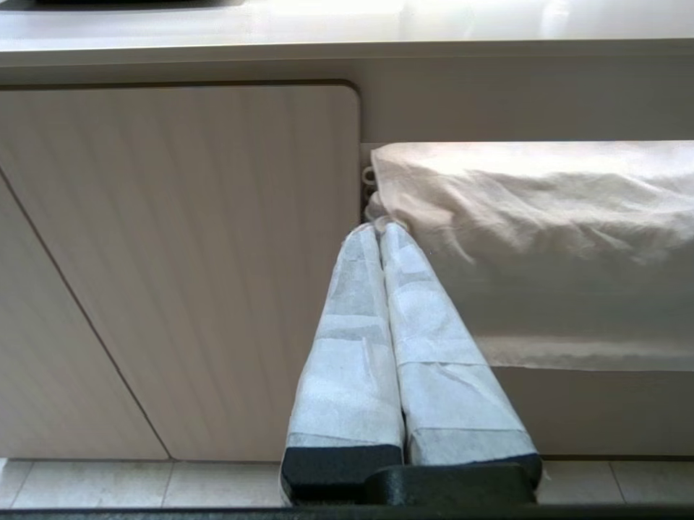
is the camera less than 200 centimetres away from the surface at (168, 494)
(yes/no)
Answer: yes
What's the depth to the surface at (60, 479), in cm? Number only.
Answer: 104.7
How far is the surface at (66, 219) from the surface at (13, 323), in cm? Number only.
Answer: 27.0
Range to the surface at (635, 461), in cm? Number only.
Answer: 105.6
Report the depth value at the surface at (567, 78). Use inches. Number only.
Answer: 18.4
